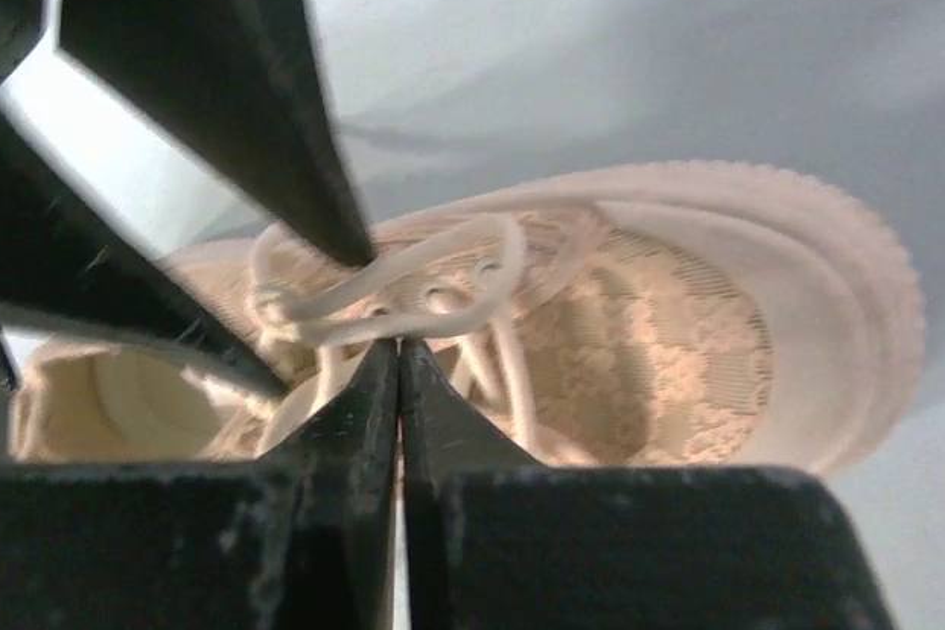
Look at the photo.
Input: In 3D, how far are the fingertips from the shoe? A rough figure will do. Reply in plain English.
Output: About 0.06 m straight-line.
